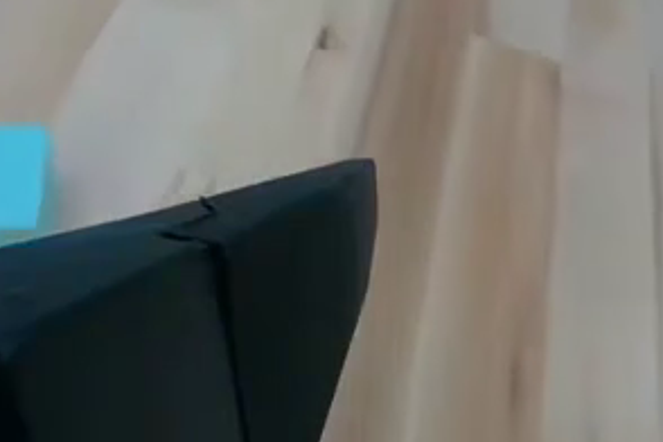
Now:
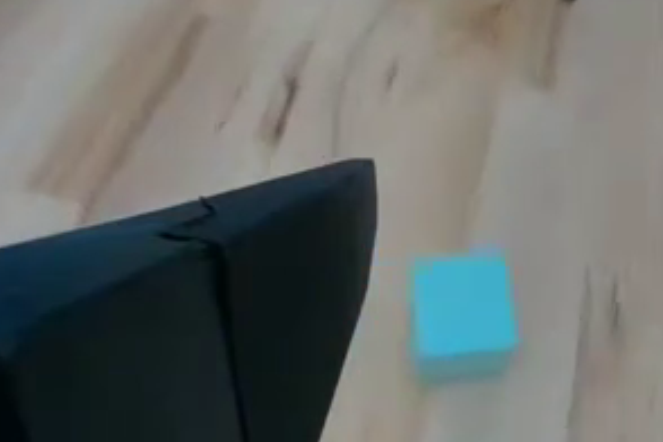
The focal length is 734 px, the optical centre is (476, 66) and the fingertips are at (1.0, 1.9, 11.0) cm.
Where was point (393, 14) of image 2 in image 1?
out of view
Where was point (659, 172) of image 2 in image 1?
[291, 84]
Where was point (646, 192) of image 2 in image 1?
[272, 102]
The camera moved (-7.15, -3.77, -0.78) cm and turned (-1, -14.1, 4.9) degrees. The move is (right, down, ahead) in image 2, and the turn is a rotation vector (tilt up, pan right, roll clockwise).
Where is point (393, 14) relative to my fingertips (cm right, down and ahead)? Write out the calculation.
Match in image 1: out of view, so can't triangulate
Estimated depth ~ 31.7 cm
Right of the camera = (x - centre x) * depth / focal length = (393 - 476) * 31.7 / 734 = -3.6 cm
Down from the camera = (y - centre y) * depth / focal length = (14 - 66) * 31.7 / 734 = -2.2 cm
Offset = (right, down, depth) - fingertips = (-3.6, -2.2, 31.7) - (1.0, 1.9, 11.0) = (-4.6, -4.1, 20.7) cm
Between the fingers? no
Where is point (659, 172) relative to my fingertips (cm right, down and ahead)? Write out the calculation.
Match in image 1: (291, 84)
Lens distortion: small
With the camera's turn undone = (291, 84) rotated by (1, 14.1, -4.9) degrees = (477, 78)
Shift in x = 477 - 659 = -182 px
Pixels from centre = 477 - 476 = 1 px
Depth = (focal length * move right - pixels from centre * move ahead) / shift = (734 * (-7.15) - 1 * (-0.78)) / (-182) = (-5248.1 - (-0.78)) / (-182) = -5247.32 / (-182) = 28.8 cm
Right of the camera = (x - centre x) * depth / focal length = (659 - 476) * 28.8 / 734 = 7.2 cm
Down from the camera = (y - centre y) * depth / focal length = (172 - 66) * 28.8 / 734 = 4.2 cm
Offset = (right, down, depth) - fingertips = (7.2, 4.2, 28.8) - (1.0, 1.9, 11.0) = (6.2, 2.3, 17.8) cm
Between the fingers? no
